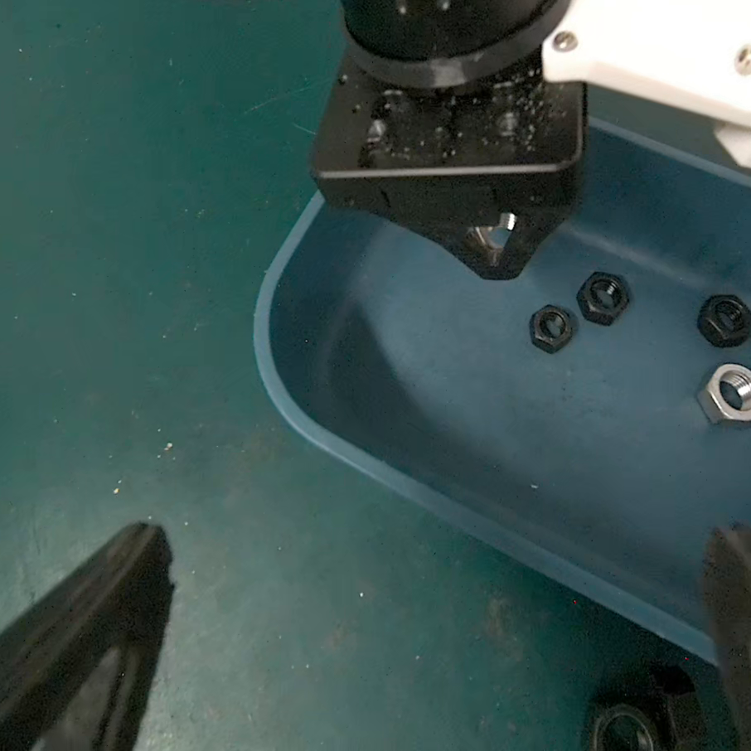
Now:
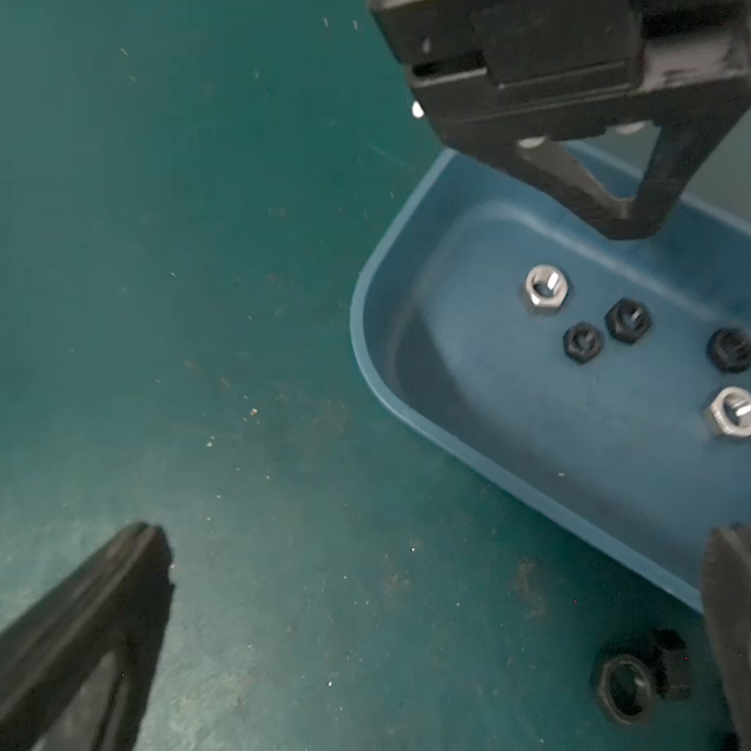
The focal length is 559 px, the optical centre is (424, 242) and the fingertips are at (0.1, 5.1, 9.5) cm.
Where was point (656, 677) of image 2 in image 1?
[659, 728]
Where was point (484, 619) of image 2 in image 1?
[450, 672]
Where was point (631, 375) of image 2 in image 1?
[610, 360]
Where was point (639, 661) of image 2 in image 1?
[639, 711]
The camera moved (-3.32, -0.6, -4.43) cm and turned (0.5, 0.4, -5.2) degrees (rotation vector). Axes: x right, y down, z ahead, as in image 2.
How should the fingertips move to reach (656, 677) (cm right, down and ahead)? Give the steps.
Match in image 1: (659, 728)
Lens distortion: small
Corrected for the turn = (659, 728) rotated by (-0.5, -0.4, 5.2) degrees = (611, 755)
Disparity in y = 755 - 677 = 78 px
Pixels from centre = 755 - 242 = 513 px
Depth = (focal length * move down - pixels from centre * move ahead) / disparity = (559 * (-0.6) - 513 * (-4.43)) / 78 = (-335.4 - (-2272.59)) / 78 = 1937.19 / 78 = 24.8 cm
Right of the camera: about 10.3 cm
Down from the camera: about 18.0 cm
From the fingertips = (right, down, depth) - fingertips = (10.3, 18.0, 24.8) - (0.1, 5.1, 9.5) = (10.2, 12.9, 15.3) cm
If I closed now, would that point be between the fingertips? no
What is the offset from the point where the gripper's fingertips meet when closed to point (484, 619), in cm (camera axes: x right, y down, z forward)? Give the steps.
Match in image 1: (450, 672)
Lens distortion: small
Corrected for the turn = (450, 672) rotated by (-0.5, -0.4, 5.2) degrees = (407, 680)
Disparity in x = 407 - 484 = -77 px
Pixels from centre = 407 - 424 = -17 px
Depth = (focal length * move right - pixels from centre * move ahead) / disparity = (559 * (-3.32) - (-17) * (-4.43)) / (-77) = (-1855.88 - 75.31) / (-77) = -1931.19 / (-77) = 25.1 cm
Right of the camera: about 2.7 cm
Down from the camera: about 15.8 cm
From the fingertips = (right, down, depth) - fingertips = (2.7, 15.8, 25.1) - (0.1, 5.1, 9.5) = (2.6, 10.7, 15.6) cm
If I closed now, would that point be between the fingertips? no
